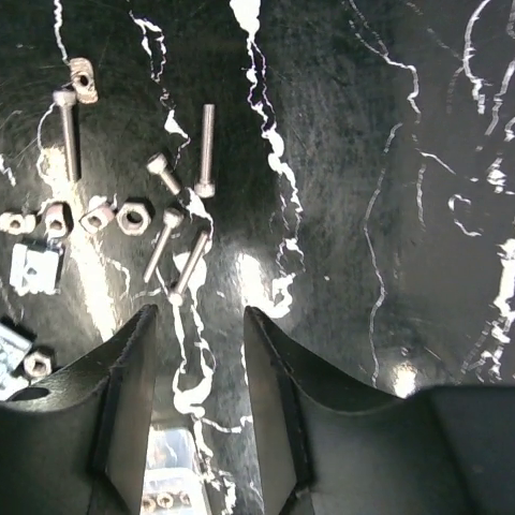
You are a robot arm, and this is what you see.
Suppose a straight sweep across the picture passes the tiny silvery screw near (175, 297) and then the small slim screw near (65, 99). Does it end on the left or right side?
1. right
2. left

2

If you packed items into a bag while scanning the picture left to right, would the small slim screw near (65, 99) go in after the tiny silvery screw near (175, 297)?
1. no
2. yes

1

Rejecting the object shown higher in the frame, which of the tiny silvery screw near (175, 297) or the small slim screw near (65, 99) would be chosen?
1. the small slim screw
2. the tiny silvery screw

2

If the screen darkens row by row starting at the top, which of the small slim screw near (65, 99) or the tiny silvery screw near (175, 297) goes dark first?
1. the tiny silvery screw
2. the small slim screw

2

